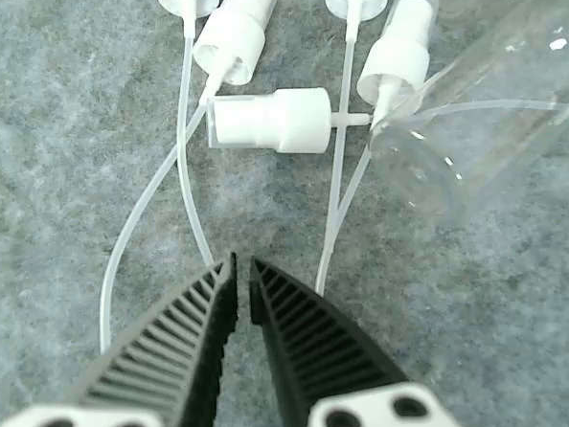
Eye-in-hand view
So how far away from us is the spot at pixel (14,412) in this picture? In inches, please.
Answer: approximately 5.2 inches
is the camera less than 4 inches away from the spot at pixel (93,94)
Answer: no
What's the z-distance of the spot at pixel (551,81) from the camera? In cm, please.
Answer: approximately 15.6 centimeters
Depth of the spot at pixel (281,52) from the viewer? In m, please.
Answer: approximately 0.160 meters
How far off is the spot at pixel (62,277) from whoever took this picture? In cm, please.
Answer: approximately 14.2 centimeters
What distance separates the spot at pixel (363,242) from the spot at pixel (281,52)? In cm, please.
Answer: approximately 7.6 centimeters
